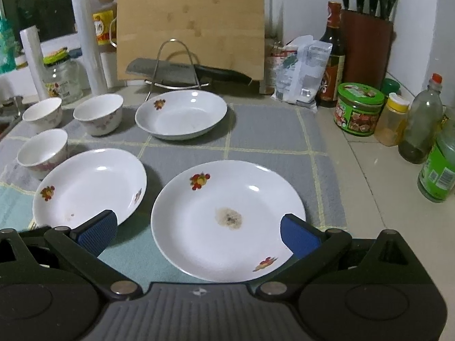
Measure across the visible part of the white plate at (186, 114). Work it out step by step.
Actual size: about 17.6 cm
Edges: (135, 114), (225, 114)
Apparent size = 225 - 135 = 90 px
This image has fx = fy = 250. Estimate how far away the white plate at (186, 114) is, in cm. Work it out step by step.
Depth = focal length * actual size / apparent size = 250 * 17.6 / 90 = 48.9 cm
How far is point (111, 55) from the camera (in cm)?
64.3
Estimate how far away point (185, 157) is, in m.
0.421
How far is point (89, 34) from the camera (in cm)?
53.9
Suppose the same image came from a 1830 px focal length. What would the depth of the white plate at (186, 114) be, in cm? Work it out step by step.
Depth = focal length * actual size / apparent size = 1830 * 17.6 / 90 = 357.9 cm
